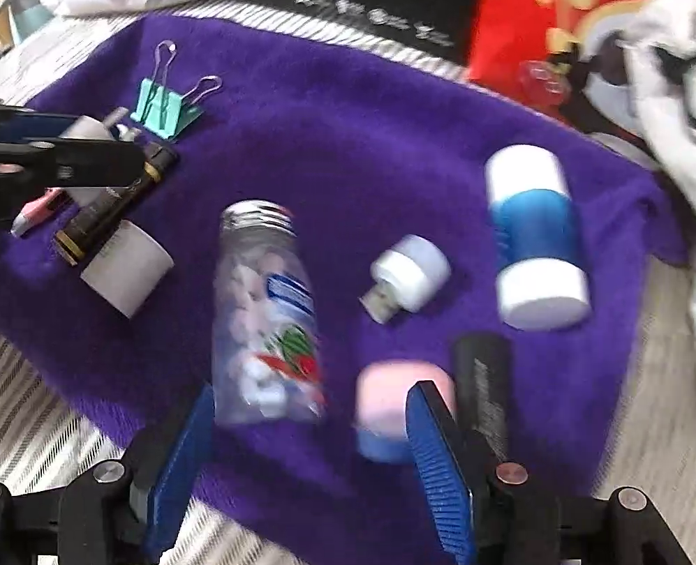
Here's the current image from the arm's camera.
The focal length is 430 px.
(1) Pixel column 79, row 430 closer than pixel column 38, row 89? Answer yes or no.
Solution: yes
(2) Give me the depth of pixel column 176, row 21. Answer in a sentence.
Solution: Along the camera's viewing axis, pixel column 176, row 21 is 230 millimetres out.
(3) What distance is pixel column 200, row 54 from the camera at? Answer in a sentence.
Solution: The depth of pixel column 200, row 54 is 232 millimetres.
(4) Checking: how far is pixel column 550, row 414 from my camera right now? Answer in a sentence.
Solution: The distance from the camera to pixel column 550, row 414 is 154 millimetres.
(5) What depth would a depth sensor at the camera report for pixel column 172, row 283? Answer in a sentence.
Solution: The image puts pixel column 172, row 283 at a depth of 177 millimetres.
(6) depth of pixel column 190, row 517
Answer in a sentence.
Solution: Pixel column 190, row 517 lies at roughly 137 millimetres from the camera.
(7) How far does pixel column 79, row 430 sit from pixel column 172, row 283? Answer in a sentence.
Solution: The real-world distance between pixel column 172, row 283 and pixel column 79, row 430 is approximately 78 millimetres.
